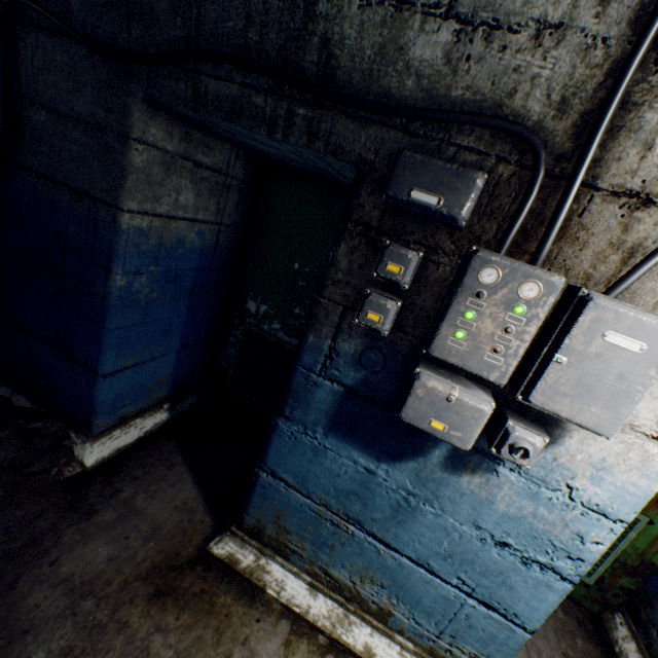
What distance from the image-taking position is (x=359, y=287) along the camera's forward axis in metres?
1.34

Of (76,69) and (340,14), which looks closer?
(340,14)

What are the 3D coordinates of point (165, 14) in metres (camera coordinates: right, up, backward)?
(-0.66, 1.27, -1.33)

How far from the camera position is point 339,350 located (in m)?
1.43

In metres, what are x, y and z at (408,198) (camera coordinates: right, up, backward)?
(0.26, 0.42, -1.06)

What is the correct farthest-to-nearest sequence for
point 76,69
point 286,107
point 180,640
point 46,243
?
point 46,243 > point 76,69 > point 180,640 > point 286,107

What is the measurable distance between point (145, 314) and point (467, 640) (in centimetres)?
241

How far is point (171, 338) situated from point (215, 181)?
1.13 metres

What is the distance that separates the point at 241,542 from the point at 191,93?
224 centimetres

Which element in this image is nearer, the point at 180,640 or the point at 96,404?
the point at 180,640

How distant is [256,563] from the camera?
5.87ft

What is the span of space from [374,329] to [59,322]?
196 centimetres

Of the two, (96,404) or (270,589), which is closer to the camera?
(270,589)

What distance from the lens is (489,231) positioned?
1148mm

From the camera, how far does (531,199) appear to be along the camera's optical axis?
104 centimetres

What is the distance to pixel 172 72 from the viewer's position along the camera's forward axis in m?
1.41

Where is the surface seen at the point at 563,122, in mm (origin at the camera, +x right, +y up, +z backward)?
(706, 620, -989)

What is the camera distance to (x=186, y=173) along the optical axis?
1.90 m

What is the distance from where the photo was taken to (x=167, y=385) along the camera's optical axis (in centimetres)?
257

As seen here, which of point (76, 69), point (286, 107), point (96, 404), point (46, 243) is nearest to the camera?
point (286, 107)

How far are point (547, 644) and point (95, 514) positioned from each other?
2.81m

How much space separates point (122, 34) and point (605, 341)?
2.20 m

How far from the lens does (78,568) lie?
5.21 ft
